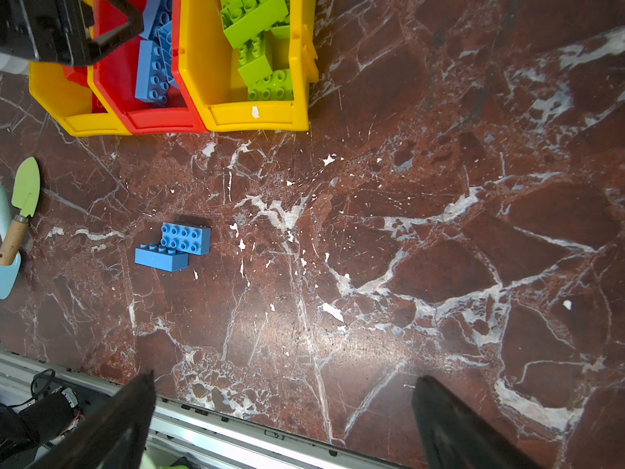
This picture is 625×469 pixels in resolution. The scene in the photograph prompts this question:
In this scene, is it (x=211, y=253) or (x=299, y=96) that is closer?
(x=299, y=96)

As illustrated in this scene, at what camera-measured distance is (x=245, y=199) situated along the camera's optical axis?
0.320 metres

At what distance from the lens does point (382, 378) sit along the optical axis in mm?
296

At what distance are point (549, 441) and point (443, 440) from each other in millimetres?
276

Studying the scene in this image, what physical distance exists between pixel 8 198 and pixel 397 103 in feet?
2.263

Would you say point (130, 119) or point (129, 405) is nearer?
point (129, 405)

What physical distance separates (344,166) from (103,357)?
47.8 cm

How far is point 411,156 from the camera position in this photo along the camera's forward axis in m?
0.276

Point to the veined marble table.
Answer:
(442, 203)

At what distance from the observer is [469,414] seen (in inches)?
2.99

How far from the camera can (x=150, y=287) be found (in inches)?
14.43

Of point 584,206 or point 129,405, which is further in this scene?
point 584,206

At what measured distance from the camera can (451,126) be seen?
26.7 cm

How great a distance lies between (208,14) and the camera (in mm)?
261

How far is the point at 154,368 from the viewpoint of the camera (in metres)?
0.376

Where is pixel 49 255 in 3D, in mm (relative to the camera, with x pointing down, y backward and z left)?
(36, -422, 478)

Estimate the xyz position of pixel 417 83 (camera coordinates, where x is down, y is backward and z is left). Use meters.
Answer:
(-0.136, -0.270, -0.099)

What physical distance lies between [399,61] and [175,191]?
0.984 ft
